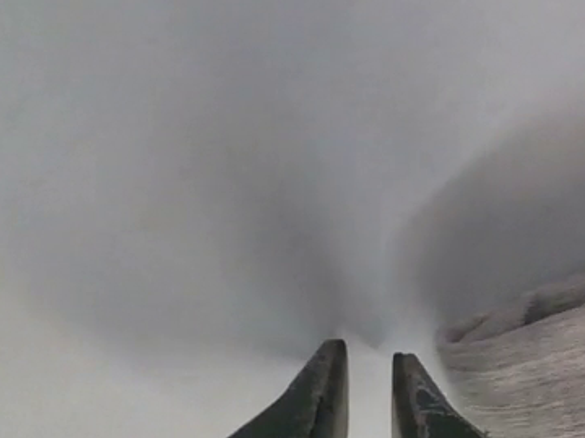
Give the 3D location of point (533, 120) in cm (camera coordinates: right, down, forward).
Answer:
(5.1, -2.1, 14.4)

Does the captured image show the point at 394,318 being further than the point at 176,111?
Yes

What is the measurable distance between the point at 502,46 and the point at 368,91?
0.095 ft

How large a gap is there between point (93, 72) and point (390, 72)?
0.05m

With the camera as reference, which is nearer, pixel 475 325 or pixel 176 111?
pixel 176 111

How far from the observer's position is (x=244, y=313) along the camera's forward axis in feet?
0.47

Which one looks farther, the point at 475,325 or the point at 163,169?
the point at 475,325

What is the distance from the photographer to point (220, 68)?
0.427ft

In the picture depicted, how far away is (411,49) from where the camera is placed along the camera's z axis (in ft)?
0.44

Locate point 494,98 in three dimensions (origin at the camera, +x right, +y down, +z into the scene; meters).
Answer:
(0.041, -0.025, 0.141)

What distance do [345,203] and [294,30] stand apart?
0.113 feet

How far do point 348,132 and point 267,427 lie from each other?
63 millimetres

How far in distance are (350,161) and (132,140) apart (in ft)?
0.13

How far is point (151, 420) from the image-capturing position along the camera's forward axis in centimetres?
14.8

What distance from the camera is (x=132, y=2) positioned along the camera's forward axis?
0.409 ft

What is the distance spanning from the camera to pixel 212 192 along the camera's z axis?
13.6 centimetres

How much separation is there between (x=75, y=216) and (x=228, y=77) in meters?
0.04

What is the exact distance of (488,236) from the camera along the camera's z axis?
150 millimetres

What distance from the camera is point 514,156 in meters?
0.15

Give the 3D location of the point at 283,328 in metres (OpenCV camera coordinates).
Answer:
(-0.002, 0.023, 0.148)

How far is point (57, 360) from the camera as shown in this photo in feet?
0.46
